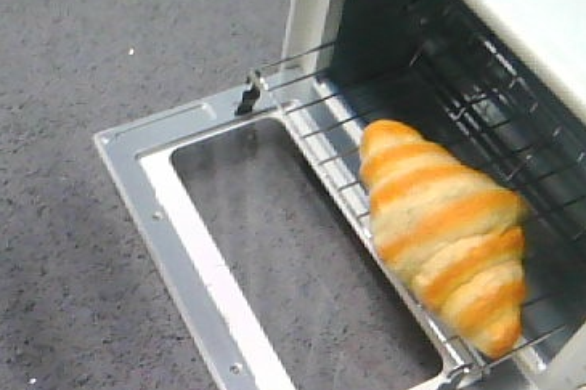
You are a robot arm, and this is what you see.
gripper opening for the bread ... 7.1 cm.
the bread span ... 11.7 cm.
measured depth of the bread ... 40.3 cm.
